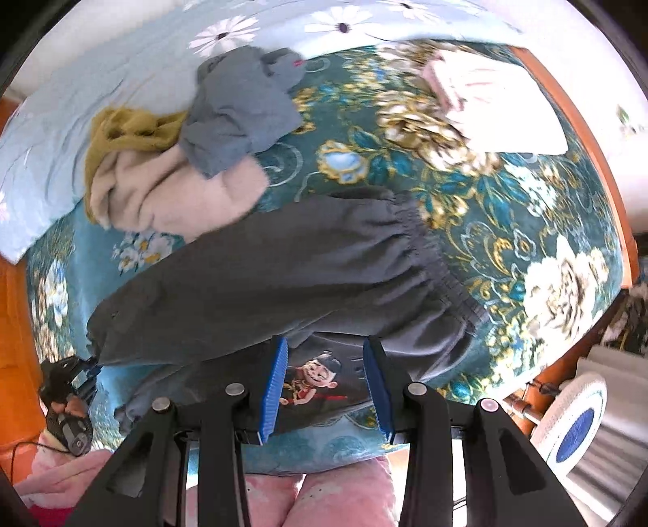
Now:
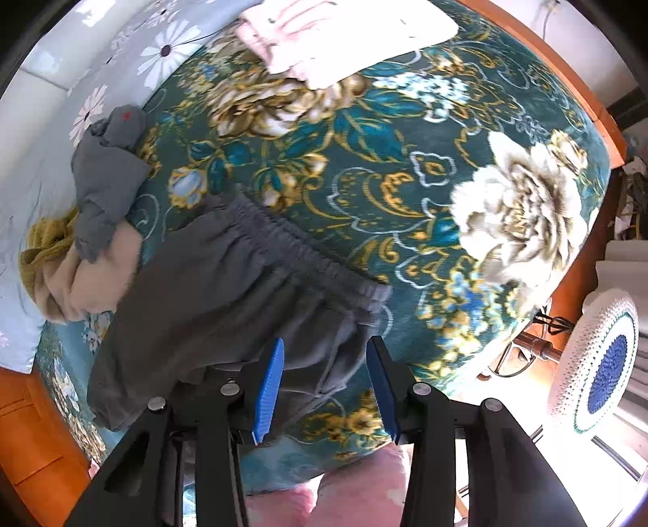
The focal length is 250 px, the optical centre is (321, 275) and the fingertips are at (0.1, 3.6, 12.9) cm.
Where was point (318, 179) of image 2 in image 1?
[459, 219]
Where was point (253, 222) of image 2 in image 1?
[416, 228]
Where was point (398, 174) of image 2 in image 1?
[505, 241]
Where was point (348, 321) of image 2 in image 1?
[462, 328]
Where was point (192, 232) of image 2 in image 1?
[355, 209]
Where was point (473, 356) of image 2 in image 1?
[506, 382]
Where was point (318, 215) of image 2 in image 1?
[452, 245]
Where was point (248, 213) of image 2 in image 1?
[414, 219]
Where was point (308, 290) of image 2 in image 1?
[441, 297]
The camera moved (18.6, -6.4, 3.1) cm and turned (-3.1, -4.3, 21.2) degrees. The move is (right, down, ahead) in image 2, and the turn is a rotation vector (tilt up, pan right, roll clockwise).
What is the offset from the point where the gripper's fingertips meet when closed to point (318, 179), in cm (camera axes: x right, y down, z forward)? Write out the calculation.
Same point in image 1: (459, 219)
Lens distortion: too large to triangulate
Depth ≈ 27.3 cm
Right of the camera ≈ -0.3 cm
Down from the camera ≈ -11.1 cm
Offset = (right, down, depth) - fingertips = (-0.3, -11.1, 27.3) - (0.1, 3.6, 12.9) = (-0.4, -14.7, 14.4) cm
Is that point where the fingertips would close? no
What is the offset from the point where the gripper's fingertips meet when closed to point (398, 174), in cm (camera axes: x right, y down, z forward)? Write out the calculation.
Same point in image 1: (505, 241)
Lens distortion: too large to triangulate
Depth ≈ 25.6 cm
Right of the camera ≈ 8.8 cm
Down from the camera ≈ -11.4 cm
Offset = (right, down, depth) - fingertips = (8.8, -11.4, 25.6) - (0.1, 3.6, 12.9) = (8.7, -15.0, 12.7) cm
Is that point where the fingertips would close? no
